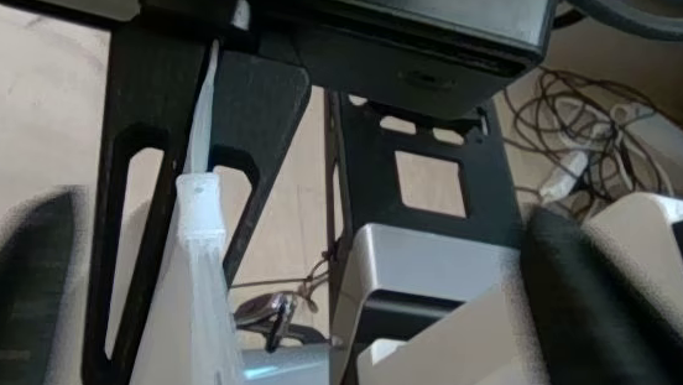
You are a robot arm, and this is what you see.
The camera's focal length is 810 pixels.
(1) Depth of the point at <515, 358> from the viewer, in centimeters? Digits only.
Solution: 39.2
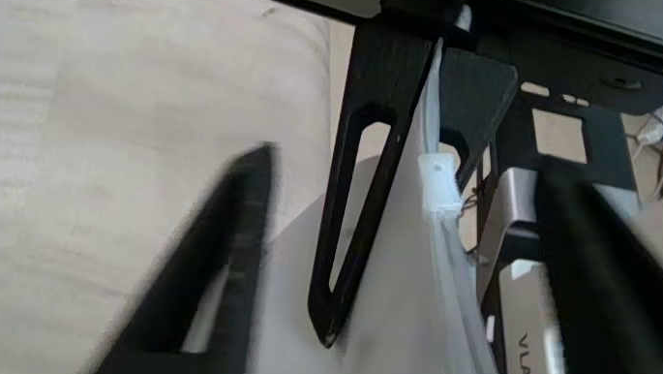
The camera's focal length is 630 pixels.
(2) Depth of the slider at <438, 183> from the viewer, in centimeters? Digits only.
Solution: 12.5
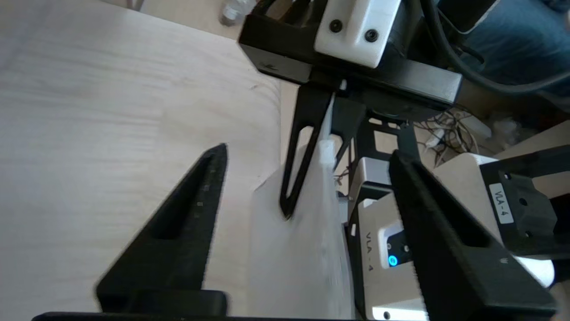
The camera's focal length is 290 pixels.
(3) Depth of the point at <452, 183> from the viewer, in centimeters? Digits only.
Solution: 32.8
